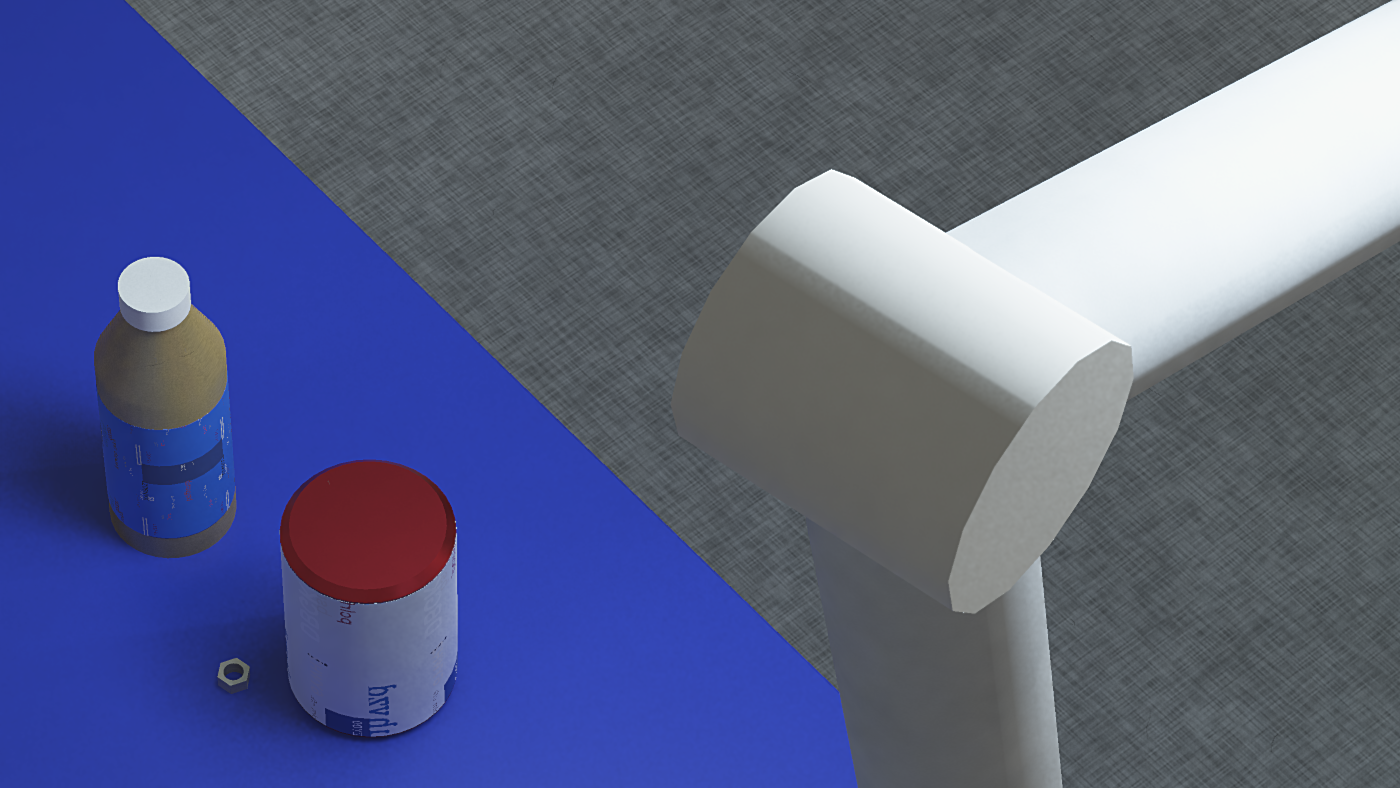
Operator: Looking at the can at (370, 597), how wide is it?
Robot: 0.07 m
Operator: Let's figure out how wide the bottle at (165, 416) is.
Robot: 0.06 m
